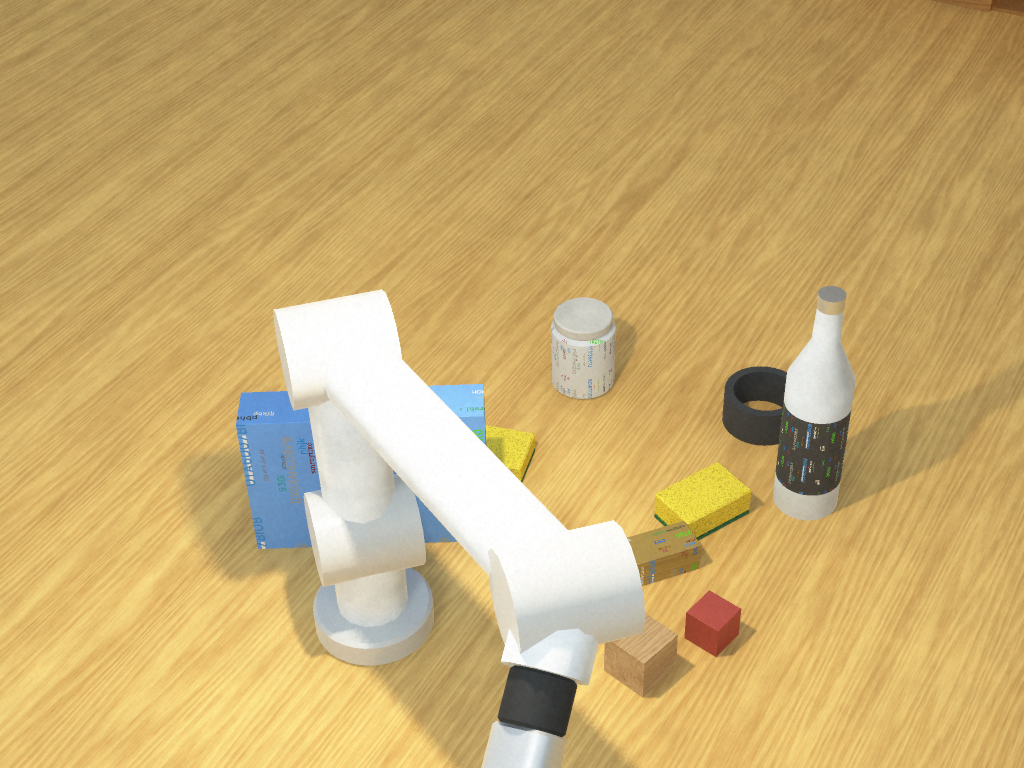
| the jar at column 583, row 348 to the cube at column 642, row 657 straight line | 0.5 m. |
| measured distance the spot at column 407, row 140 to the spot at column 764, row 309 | 0.7 m. |
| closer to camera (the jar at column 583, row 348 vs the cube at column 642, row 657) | The cube. |
